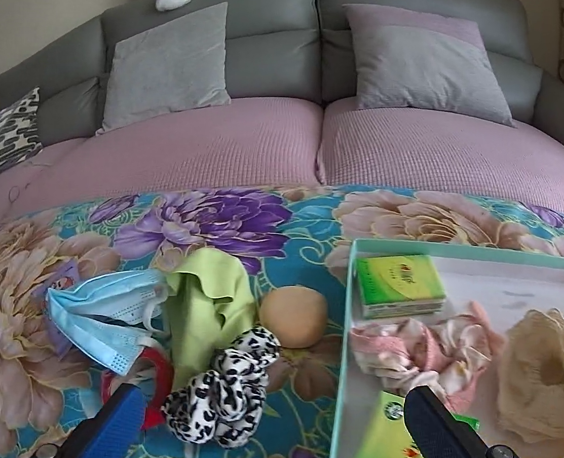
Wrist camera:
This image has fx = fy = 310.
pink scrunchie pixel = 418,353
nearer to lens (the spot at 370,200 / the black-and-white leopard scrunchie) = the black-and-white leopard scrunchie
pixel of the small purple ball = not found
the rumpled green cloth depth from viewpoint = 19 cm
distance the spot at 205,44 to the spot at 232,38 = 13 cm
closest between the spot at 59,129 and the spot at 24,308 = the spot at 24,308
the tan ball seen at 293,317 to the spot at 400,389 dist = 9 cm
